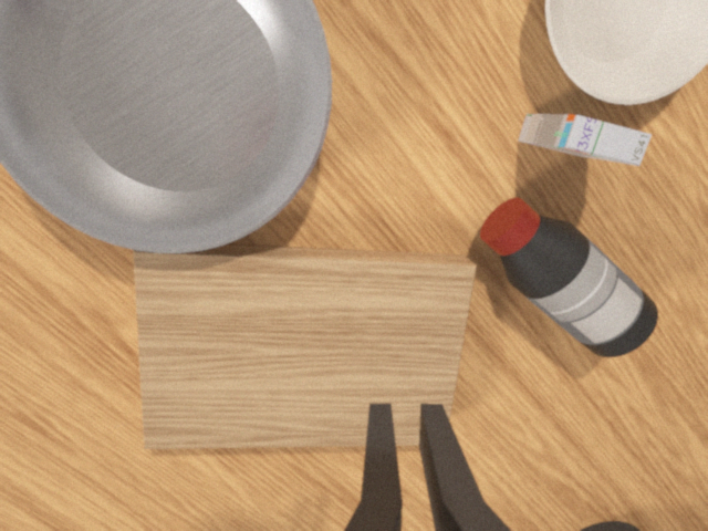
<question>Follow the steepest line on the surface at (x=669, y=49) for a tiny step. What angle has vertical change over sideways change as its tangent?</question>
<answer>45°</answer>
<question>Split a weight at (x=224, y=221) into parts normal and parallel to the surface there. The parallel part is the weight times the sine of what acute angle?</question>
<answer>56°</answer>
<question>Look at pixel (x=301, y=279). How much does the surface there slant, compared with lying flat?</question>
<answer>0°</answer>
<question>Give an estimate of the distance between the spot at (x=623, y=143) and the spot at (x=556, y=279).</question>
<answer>7.3 cm</answer>
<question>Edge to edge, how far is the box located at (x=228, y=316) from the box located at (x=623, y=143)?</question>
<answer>7.2 cm</answer>
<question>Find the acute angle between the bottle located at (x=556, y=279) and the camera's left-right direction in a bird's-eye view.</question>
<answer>39°</answer>
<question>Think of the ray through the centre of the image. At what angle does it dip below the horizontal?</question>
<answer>70°</answer>
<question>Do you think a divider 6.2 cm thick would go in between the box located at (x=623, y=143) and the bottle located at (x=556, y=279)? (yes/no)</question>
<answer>no</answer>
